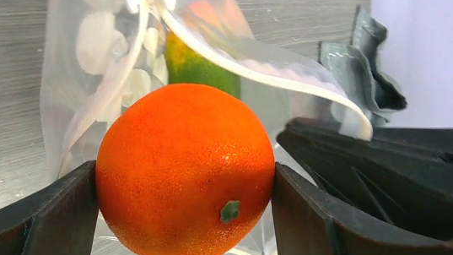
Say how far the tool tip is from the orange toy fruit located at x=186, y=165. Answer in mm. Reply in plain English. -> Straight-line range from the fingertips to the orange toy fruit located at x=186, y=165: 36 mm.
